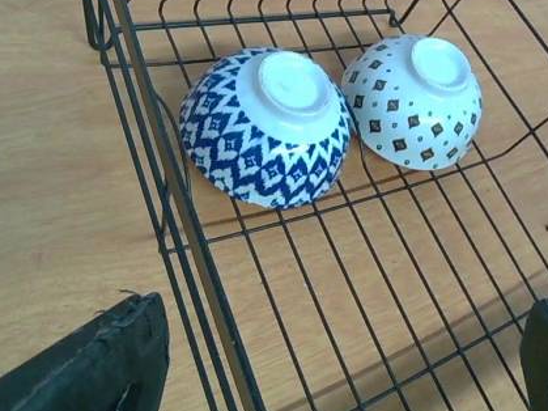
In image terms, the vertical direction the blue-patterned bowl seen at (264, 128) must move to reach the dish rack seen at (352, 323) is down.
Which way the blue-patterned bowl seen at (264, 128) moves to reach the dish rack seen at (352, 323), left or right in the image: right.
